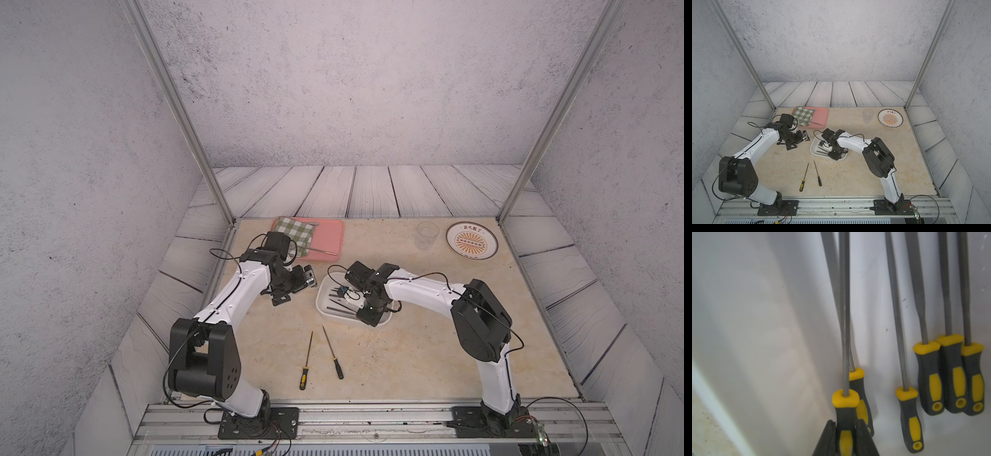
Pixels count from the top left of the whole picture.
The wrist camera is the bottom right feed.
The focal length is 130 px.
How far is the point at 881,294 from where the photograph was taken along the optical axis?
0.087 m

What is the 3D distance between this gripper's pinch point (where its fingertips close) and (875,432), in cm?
4.8

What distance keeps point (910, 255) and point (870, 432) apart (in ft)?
0.410

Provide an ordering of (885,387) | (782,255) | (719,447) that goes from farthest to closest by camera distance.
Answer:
(719,447), (885,387), (782,255)

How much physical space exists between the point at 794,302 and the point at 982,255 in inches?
4.91

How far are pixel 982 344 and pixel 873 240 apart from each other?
0.104 m

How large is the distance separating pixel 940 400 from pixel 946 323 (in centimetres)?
5.5

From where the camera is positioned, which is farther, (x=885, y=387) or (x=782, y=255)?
(x=885, y=387)

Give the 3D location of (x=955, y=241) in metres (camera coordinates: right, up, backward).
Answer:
(0.071, 0.059, -0.077)

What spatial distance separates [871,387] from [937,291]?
0.082 meters

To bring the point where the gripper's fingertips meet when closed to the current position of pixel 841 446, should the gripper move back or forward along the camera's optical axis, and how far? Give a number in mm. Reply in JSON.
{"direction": "back", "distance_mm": 21}

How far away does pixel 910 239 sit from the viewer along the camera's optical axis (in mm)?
77

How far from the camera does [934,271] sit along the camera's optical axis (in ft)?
0.267

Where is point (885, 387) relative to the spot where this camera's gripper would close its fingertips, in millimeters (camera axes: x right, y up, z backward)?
(34, 18, -13)

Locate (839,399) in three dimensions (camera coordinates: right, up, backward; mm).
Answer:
(-1, -32, -78)

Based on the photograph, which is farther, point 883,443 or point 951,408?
point 883,443

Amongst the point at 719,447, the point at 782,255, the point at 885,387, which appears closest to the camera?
the point at 782,255

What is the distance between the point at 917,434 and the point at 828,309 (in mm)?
118

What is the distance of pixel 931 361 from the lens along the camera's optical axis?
89 mm

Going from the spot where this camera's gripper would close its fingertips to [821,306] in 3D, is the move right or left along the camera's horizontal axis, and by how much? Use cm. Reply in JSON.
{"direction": "left", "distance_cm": 1.8}

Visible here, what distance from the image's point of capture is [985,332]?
8.8 centimetres

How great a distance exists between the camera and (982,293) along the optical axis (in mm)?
82

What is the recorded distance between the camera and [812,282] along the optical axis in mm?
85

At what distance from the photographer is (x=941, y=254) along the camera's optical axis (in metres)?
0.078

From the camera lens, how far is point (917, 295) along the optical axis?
0.278ft

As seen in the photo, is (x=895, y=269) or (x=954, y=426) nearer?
(x=895, y=269)

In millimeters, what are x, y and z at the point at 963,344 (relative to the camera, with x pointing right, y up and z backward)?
(91, 0, -90)
